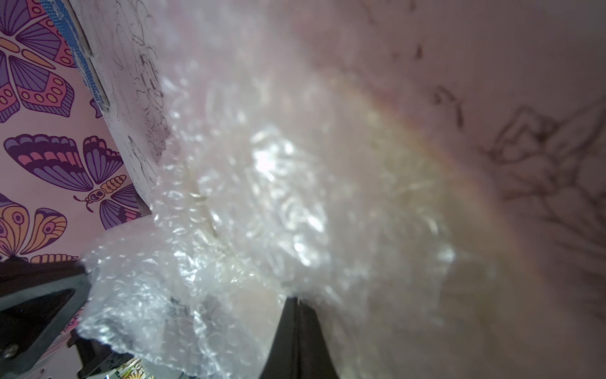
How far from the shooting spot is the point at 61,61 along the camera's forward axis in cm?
41.3

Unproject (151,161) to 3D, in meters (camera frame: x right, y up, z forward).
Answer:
(-0.190, 0.030, 0.274)

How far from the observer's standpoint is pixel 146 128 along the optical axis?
0.23 m

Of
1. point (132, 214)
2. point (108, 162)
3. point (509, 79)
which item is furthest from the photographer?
point (132, 214)

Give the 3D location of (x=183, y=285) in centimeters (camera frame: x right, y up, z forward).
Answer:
(-6.6, -5.3, 12.3)

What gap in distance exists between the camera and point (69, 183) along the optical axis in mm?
477

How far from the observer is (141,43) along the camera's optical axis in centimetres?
15.3

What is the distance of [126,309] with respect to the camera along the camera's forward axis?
128mm

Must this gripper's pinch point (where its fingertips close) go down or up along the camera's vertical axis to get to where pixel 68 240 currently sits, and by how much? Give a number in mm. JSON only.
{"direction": "down", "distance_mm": 72}

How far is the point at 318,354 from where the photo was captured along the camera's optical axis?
0.207 ft

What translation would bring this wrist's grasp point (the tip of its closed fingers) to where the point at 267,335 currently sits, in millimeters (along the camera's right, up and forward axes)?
(-15, -17, 7)

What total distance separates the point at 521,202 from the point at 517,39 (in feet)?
0.10

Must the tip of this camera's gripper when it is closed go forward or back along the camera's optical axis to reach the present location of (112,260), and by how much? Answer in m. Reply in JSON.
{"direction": "forward", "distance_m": 0.037}

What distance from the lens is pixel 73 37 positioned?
295mm

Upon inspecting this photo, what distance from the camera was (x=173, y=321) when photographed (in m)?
0.12

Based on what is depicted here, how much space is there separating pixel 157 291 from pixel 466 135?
16.0 cm

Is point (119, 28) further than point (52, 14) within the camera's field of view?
No

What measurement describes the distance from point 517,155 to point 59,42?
666mm

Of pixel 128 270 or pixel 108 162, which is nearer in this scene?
pixel 128 270

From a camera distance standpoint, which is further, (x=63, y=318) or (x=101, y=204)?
(x=101, y=204)

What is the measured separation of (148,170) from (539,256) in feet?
1.25

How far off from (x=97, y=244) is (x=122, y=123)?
24.4cm

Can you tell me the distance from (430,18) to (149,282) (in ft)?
0.54

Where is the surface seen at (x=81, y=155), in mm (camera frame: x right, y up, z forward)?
(-489, 64, 477)

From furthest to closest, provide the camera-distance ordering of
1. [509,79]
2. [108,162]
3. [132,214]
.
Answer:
[132,214] > [108,162] > [509,79]

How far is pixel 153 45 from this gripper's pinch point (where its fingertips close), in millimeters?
172

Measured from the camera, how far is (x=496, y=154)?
0.145 feet
